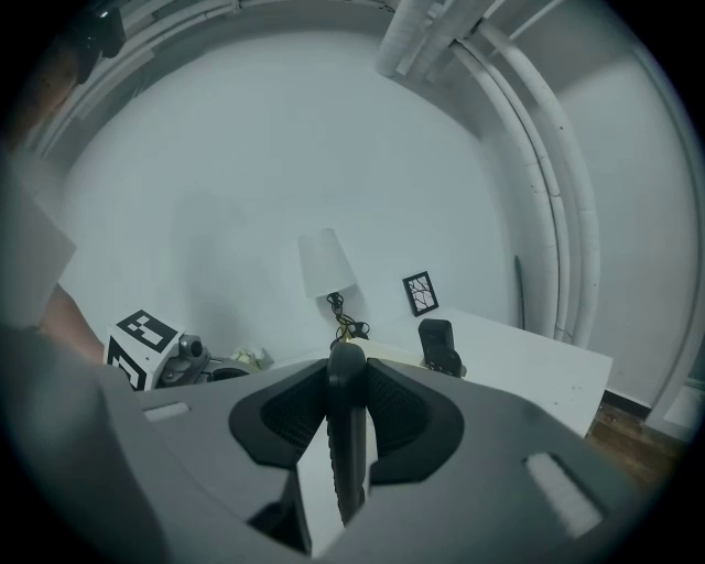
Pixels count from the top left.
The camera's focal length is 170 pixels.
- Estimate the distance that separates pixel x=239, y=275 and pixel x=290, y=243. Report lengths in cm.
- ~21.1 centimetres
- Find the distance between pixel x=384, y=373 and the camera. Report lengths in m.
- Its depth is about 0.084 metres.
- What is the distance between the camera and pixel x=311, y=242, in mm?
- Roughly 439 millimetres.
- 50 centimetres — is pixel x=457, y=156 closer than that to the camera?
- no
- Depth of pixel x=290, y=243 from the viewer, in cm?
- Roughly 54.1 centimetres from the viewpoint.
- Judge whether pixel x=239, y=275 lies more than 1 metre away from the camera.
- no
